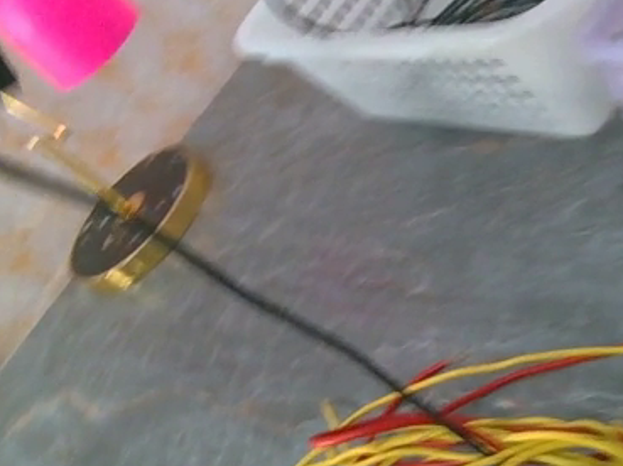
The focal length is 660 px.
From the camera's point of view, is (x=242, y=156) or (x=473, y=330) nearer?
(x=473, y=330)

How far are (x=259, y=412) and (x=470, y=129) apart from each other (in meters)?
0.213

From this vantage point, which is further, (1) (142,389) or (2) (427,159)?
(1) (142,389)

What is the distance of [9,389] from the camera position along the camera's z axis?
0.580m

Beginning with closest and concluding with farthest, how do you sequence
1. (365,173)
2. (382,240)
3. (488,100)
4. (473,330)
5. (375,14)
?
1. (473,330)
2. (488,100)
3. (382,240)
4. (365,173)
5. (375,14)

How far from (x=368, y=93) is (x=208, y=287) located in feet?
0.589

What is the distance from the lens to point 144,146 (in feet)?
2.466

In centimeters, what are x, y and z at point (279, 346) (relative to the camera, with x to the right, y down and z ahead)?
(-1.9, 6.8, 39.4)

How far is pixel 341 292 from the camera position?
1.281ft

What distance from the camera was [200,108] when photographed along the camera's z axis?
0.781m

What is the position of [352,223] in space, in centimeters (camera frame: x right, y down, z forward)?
(2.6, -0.6, 42.4)

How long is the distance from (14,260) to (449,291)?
51.9cm

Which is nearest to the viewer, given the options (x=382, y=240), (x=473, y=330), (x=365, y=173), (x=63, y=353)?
(x=473, y=330)

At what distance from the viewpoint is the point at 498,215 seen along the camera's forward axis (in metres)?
0.350

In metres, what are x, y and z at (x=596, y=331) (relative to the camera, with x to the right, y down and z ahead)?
(0.122, 0.042, 0.273)

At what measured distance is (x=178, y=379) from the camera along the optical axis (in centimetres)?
43.8

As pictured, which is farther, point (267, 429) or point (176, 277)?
point (176, 277)

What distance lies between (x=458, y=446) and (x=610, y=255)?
0.393ft

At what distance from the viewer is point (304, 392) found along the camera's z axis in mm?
358

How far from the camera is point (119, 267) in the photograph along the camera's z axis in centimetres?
54.8

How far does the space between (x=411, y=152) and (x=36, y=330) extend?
0.399 meters

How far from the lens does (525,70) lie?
293 millimetres

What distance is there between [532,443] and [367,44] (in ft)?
0.660
